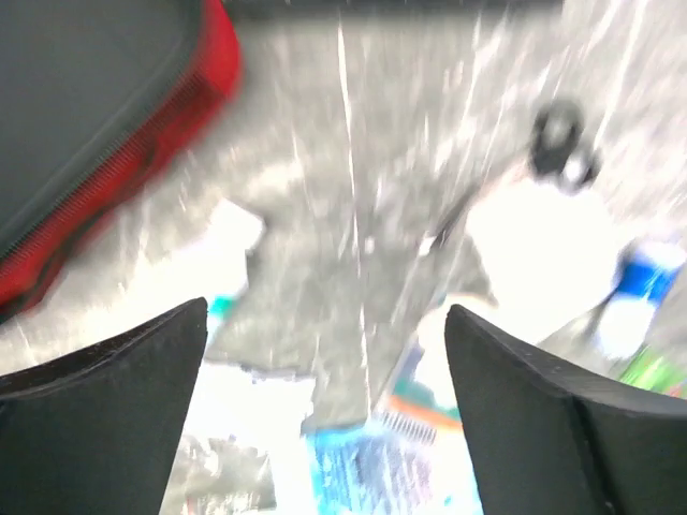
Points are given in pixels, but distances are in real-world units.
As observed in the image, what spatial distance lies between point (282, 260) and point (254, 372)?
8.2 cm

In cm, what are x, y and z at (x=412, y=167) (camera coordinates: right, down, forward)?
(4.9, -6.4, 28.9)

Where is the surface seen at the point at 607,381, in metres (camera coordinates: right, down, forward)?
(0.051, 0.024, 0.081)

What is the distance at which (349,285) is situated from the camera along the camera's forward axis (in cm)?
29.6

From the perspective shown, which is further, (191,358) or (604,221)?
(604,221)

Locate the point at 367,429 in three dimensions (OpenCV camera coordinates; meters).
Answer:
(0.019, 0.126, 0.311)

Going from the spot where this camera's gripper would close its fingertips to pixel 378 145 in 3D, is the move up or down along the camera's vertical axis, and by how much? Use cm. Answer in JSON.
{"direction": "up", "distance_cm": 9.5}

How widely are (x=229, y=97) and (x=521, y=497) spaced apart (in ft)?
0.827

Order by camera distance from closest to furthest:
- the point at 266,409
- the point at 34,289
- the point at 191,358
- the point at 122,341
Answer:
the point at 122,341, the point at 191,358, the point at 34,289, the point at 266,409

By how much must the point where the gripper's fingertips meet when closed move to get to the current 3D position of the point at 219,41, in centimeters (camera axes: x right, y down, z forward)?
(-5.6, -12.8, 6.0)

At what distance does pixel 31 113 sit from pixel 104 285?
109 millimetres

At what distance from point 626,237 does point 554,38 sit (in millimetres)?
161

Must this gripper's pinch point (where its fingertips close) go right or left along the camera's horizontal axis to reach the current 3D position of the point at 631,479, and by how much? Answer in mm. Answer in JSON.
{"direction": "right", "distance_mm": 46}

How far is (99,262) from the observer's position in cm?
26.5

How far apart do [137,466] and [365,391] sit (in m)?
0.227

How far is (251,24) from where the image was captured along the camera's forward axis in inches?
10.08

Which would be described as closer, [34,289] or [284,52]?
[34,289]

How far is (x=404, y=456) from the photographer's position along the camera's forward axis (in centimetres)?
31.4

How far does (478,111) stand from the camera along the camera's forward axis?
0.290 metres

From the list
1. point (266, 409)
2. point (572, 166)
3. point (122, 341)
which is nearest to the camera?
point (122, 341)

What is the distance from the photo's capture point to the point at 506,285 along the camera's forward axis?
299 mm

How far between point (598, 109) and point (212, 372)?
0.333 m

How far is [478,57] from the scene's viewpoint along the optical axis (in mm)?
284

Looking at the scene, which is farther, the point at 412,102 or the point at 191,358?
the point at 412,102

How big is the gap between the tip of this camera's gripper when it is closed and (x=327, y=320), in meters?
0.151

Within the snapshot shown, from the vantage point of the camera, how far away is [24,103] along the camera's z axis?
211 millimetres

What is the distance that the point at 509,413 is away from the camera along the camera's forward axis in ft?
0.301
